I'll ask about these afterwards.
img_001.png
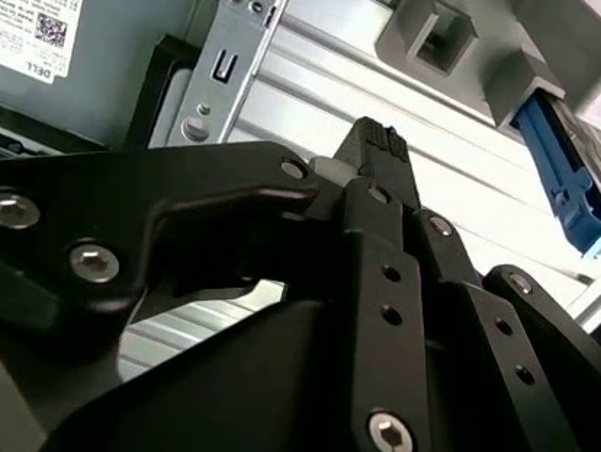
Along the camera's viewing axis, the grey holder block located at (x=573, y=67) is 23 cm out.
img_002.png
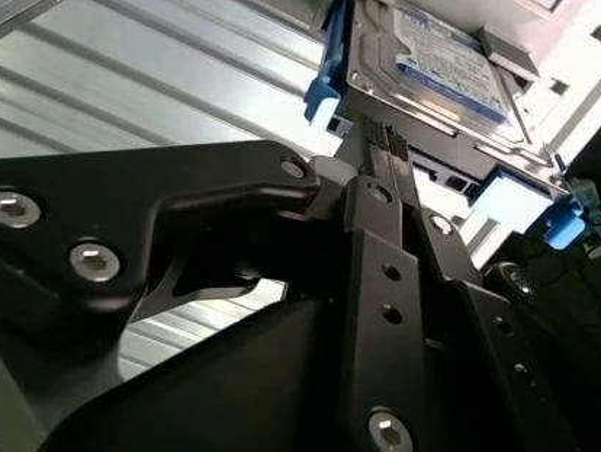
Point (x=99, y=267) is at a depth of 7 cm.
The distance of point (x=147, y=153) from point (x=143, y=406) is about 5 cm.
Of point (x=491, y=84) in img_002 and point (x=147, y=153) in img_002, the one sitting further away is point (x=491, y=84) in img_002.
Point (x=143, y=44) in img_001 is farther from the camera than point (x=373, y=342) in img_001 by 12 cm.
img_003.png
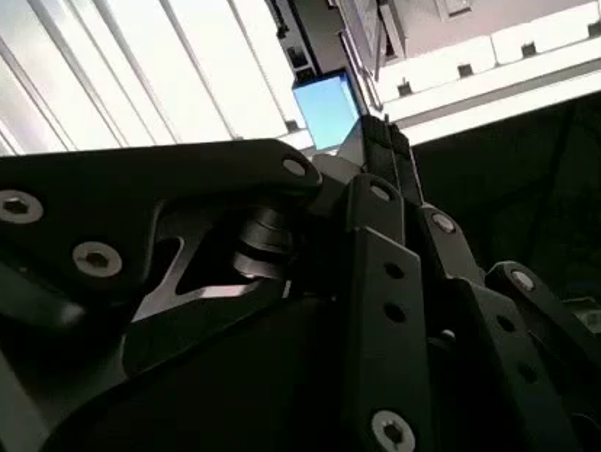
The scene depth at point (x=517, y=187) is 132 cm.
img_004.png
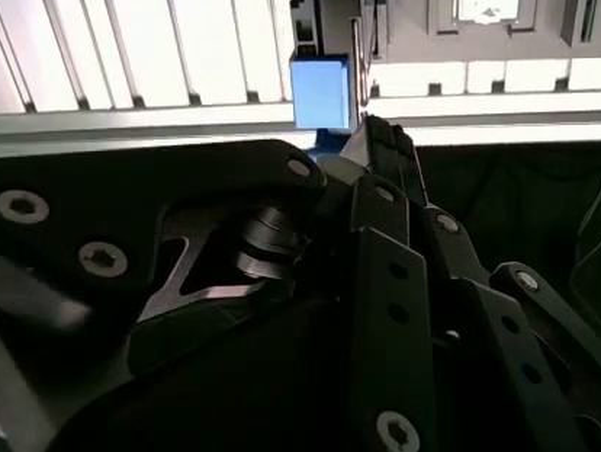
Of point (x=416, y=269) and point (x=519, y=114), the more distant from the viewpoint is point (x=519, y=114).
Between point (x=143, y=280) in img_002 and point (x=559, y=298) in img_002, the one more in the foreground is point (x=143, y=280) in img_002.
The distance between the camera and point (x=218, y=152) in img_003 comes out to 11 cm.
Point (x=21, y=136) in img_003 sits 42 cm from the camera.
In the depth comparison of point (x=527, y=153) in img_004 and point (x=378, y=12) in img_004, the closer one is point (x=378, y=12) in img_004.
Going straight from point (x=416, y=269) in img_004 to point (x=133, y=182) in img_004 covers 5 cm.
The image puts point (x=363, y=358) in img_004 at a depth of 7 cm.
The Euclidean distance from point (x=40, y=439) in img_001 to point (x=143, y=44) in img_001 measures 16 cm.
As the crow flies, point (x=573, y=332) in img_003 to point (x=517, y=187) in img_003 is 130 cm.
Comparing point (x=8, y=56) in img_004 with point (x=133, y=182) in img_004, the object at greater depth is point (x=8, y=56) in img_004.
